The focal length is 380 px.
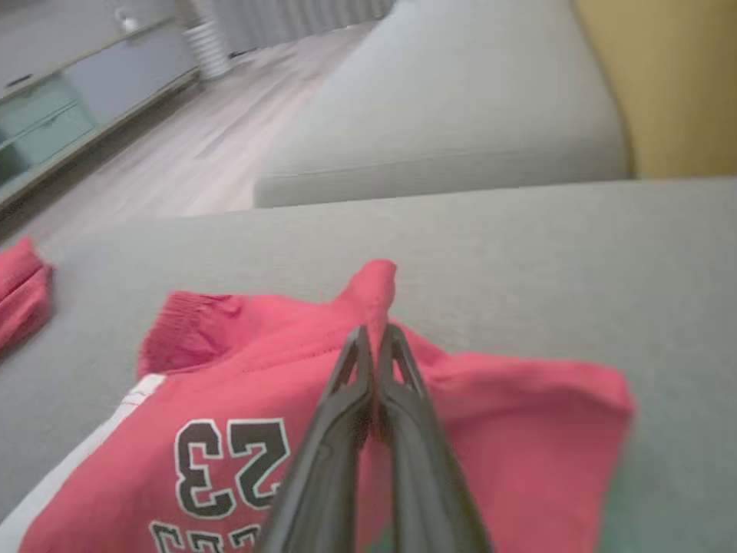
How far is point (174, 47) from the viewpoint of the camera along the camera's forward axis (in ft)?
8.876

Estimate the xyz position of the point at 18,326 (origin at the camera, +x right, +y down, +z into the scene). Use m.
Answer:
(-0.341, 0.048, 0.357)

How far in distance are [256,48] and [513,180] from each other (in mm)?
4066

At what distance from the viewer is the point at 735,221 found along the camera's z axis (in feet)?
0.830

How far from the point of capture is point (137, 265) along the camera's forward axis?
1.386ft

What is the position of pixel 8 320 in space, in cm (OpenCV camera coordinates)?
(-35.3, 4.3, 35.9)

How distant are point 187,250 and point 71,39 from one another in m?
2.931

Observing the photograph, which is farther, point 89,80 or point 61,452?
point 89,80

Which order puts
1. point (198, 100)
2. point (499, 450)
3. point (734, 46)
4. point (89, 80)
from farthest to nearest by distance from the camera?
1. point (198, 100)
2. point (89, 80)
3. point (734, 46)
4. point (499, 450)

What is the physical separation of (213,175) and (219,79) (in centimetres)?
198.0

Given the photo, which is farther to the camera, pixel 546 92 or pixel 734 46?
pixel 546 92

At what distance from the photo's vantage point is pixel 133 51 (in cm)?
240.5

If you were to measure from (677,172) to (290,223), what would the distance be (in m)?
0.428

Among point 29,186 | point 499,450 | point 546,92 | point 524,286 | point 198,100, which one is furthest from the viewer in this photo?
point 198,100

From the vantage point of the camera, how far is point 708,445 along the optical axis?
0.154 m

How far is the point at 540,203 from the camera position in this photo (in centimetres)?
32.1

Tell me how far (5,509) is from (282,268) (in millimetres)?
255

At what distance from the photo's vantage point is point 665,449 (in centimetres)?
15.7

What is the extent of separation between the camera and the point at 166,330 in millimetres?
247

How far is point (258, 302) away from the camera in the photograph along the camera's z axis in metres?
0.244

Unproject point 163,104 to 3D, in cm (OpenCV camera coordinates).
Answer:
(-157.8, -132.2, 298.9)

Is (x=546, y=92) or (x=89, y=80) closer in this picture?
(x=546, y=92)

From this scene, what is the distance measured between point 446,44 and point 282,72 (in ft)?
7.536
